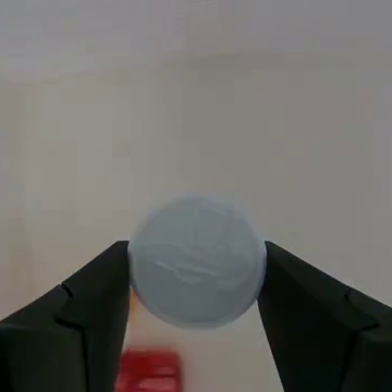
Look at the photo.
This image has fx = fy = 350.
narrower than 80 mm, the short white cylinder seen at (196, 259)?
yes

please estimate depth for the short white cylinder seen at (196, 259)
About 97 mm.

